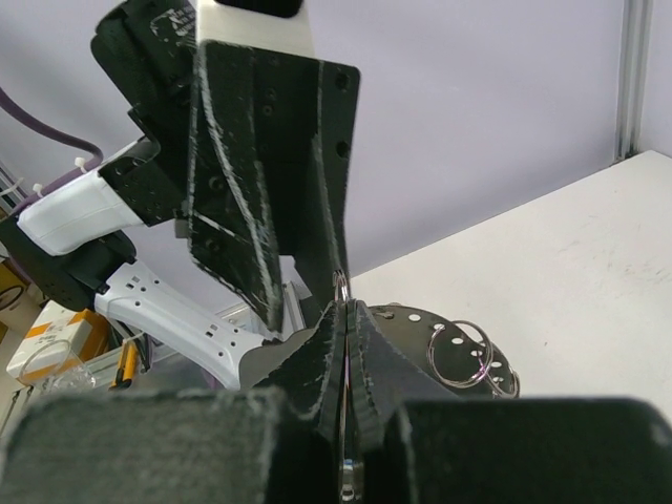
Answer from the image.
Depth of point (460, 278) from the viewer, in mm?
742

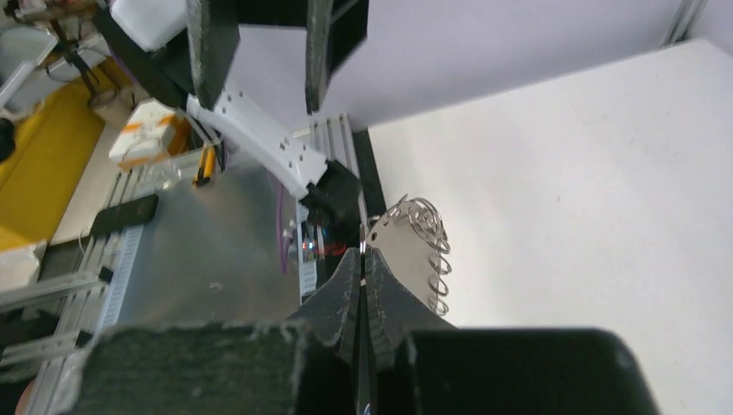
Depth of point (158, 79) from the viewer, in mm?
443

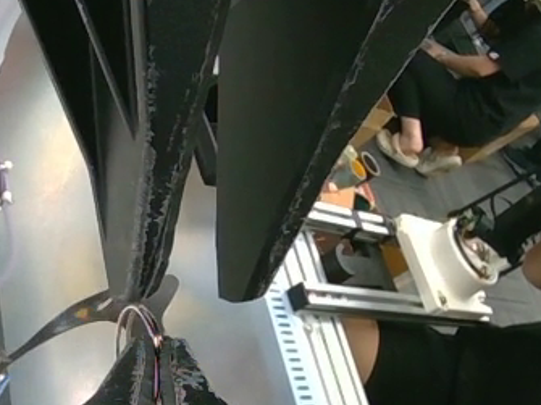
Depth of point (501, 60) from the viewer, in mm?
2968

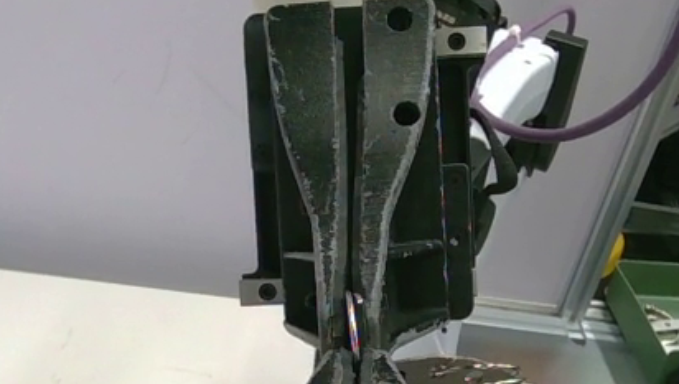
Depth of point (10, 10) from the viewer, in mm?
787

